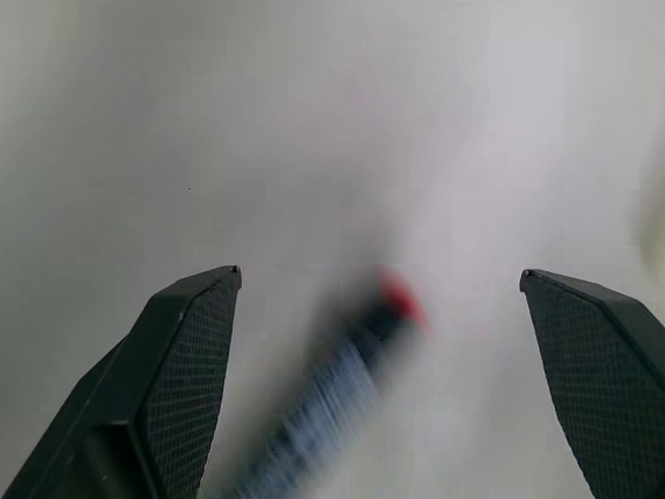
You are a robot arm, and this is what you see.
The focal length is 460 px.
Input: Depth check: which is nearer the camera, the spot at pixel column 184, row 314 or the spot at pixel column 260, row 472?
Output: the spot at pixel column 184, row 314
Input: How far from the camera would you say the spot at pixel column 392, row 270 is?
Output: 14.7 centimeters
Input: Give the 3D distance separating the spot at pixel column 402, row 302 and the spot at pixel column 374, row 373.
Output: 2.3 centimeters
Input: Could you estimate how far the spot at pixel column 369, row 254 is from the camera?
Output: 14.8 centimeters
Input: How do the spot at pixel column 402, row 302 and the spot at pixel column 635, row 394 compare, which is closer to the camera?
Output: the spot at pixel column 635, row 394
